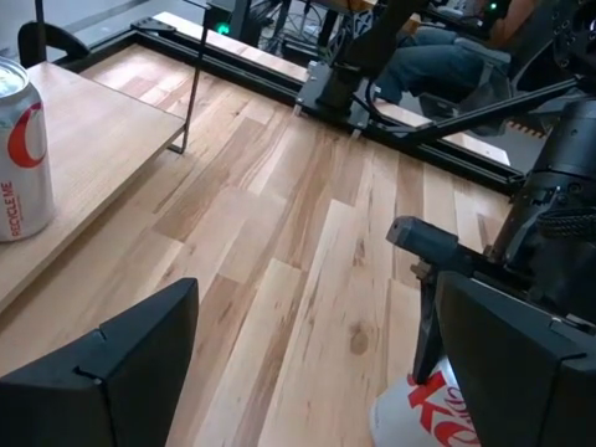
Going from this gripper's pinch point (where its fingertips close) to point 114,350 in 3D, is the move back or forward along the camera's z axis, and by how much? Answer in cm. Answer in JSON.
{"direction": "back", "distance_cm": 4.6}

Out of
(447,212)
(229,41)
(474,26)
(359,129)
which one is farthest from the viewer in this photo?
(474,26)

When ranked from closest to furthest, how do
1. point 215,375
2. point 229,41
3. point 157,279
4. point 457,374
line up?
point 457,374 → point 215,375 → point 157,279 → point 229,41

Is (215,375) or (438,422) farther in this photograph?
(215,375)

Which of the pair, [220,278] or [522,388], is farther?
[220,278]

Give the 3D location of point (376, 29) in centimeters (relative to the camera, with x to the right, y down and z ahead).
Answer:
(11.0, -27.3, 57.3)

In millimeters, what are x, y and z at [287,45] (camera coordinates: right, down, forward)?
(-73, -1167, 2635)

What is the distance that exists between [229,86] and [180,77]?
8.2 centimetres

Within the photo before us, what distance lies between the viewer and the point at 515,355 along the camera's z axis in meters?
0.075

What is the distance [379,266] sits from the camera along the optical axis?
19.01 inches

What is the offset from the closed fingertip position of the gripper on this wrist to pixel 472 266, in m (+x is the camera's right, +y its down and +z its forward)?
(0.106, 0.007, 0.148)

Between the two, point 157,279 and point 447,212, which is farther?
point 447,212

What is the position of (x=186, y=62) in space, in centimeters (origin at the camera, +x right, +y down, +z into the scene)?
(-19.6, -28.3, 69.6)

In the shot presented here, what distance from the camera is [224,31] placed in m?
2.111

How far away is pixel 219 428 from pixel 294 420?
0.202 ft

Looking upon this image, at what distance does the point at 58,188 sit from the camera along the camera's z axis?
1.139 ft

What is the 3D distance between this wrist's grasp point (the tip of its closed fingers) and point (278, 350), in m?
0.268

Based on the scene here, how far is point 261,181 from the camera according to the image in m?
0.526

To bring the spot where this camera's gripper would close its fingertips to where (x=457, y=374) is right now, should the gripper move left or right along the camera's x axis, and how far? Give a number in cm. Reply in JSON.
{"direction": "right", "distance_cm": 3.4}

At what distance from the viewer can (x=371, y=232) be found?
1.717 ft

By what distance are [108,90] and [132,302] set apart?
0.287 m

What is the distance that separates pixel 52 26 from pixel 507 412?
672mm

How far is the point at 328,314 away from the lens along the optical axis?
408 mm

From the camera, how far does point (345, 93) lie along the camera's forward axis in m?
0.669

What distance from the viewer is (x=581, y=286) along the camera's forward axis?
0.204 m

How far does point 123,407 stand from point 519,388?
0.070 meters
